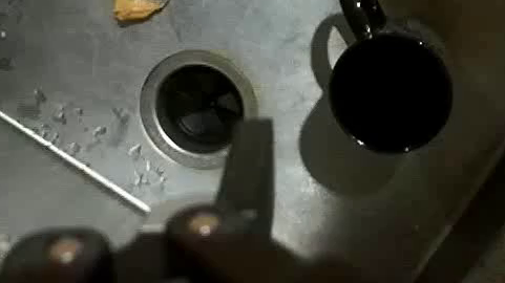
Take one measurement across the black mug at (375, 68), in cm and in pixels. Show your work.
Physical size ≈ 8.2 cm
Edge pixels: (331, 114), (413, 30)
Apparent size = √((413 - 331)² + (114 - 30)²) = 117 px
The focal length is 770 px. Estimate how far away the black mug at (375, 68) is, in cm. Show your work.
Depth = focal length × physical size / apparent size = 770 × 8.2 / 117 = 54.0 cm
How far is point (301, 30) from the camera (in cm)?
70.0
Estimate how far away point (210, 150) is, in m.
0.731
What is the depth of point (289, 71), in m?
0.709
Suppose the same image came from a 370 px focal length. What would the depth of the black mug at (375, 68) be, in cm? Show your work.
Depth = focal length × physical size / apparent size = 370 × 8.2 / 117 = 25.9 cm
